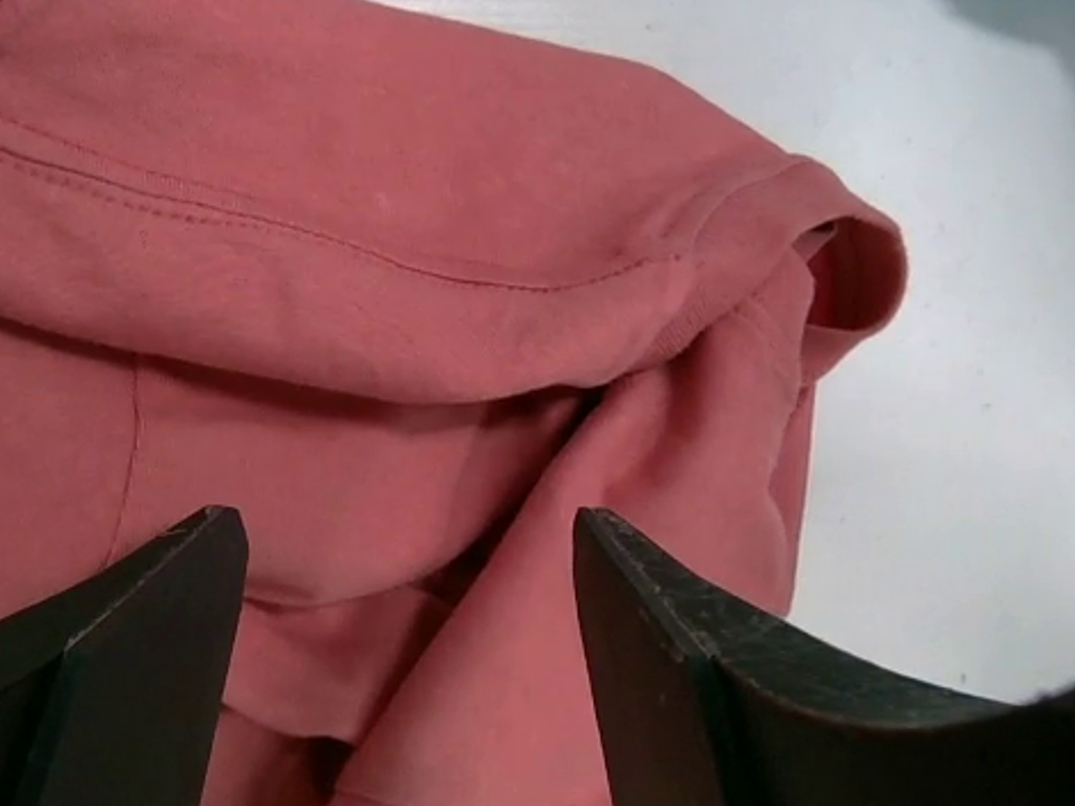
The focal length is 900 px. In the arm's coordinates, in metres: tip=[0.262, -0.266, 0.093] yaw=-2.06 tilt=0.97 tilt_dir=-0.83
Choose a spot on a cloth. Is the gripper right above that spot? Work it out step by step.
Cloth: pixel (99, 240)
Where the gripper would land: (336, 508)
Error right in the image ≈ -0.045 m
Error up in the image ≈ 0.050 m
Image right, in the arm's axes = (cos(yaw), sin(yaw)) = (cos(-2.06), sin(-2.06)) = (-0.470, -0.883)
Image up, in the arm's axes = (-sin(yaw), cos(yaw)) = (0.883, -0.470)
Move = error right × image right + error up × image up = -0.045 × (-0.470, -0.883) + 0.050 × (0.883, -0.470) = (0.065, 0.016) m
Target = tip + move = (0.262, -0.266) + (0.065, 0.016) = (0.327, -0.250) m
Length of the move = √(0.065² + 0.016²) = 0.067 m
Lined up (within 0.02 m)? 0.067 ≥ 0.02, so no
